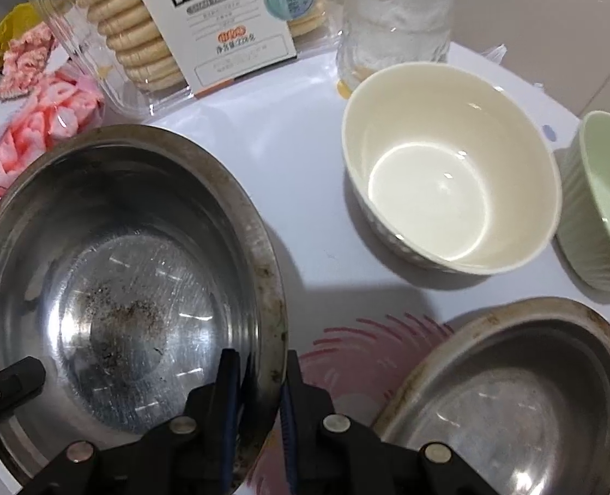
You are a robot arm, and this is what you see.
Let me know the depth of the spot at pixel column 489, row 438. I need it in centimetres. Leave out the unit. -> 15.2
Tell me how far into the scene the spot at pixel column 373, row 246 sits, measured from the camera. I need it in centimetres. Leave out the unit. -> 18.8
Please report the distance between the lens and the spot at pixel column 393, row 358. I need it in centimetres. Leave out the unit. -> 17.0
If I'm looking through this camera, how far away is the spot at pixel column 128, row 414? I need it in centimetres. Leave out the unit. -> 14.3
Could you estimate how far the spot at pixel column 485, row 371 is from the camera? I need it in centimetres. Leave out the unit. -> 15.7
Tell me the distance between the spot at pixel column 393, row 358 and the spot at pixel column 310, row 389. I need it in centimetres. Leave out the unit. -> 9.2
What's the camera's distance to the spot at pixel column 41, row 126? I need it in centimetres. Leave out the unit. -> 14.3
